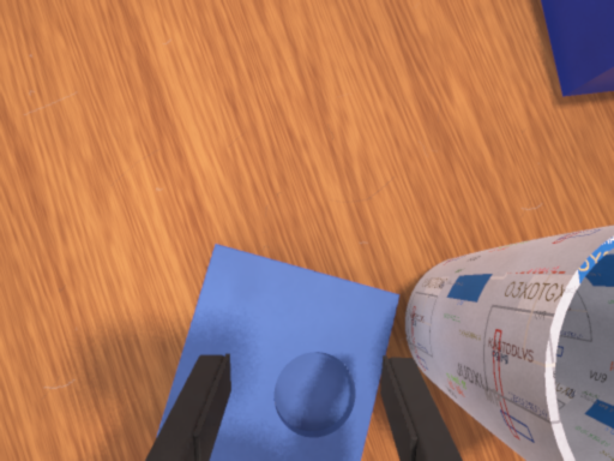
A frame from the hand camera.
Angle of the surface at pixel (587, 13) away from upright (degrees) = 0°
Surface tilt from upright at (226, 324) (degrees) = 90°
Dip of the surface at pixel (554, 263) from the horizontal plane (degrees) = 89°
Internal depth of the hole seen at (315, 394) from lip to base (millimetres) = 6 millimeters
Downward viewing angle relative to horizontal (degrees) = 81°
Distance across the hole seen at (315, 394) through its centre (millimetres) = 32 millimeters
